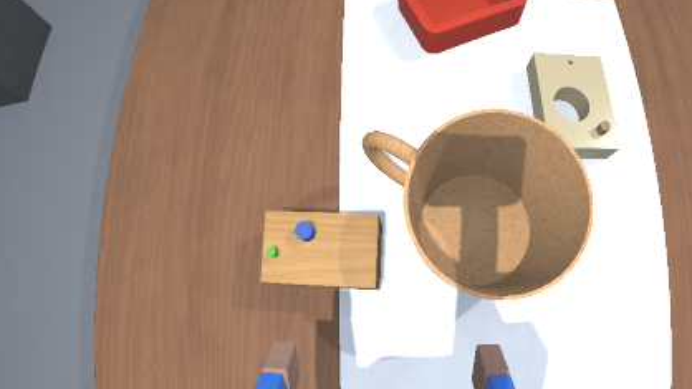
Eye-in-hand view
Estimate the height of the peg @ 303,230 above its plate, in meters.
0.01 metres.
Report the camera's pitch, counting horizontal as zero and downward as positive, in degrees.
74 deg.
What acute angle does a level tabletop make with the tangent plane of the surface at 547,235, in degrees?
84 deg.
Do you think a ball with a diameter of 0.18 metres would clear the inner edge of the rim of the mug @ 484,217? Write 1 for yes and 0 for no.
0
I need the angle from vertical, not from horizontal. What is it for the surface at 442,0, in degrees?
90 deg.
